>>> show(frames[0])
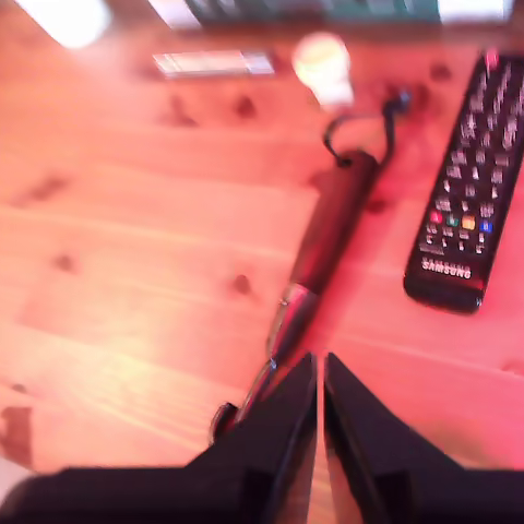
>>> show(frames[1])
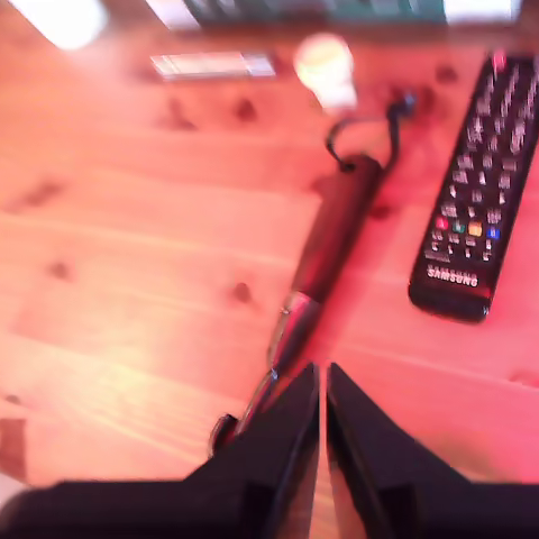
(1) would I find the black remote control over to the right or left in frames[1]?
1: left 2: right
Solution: 2
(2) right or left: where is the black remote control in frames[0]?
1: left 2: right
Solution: 2
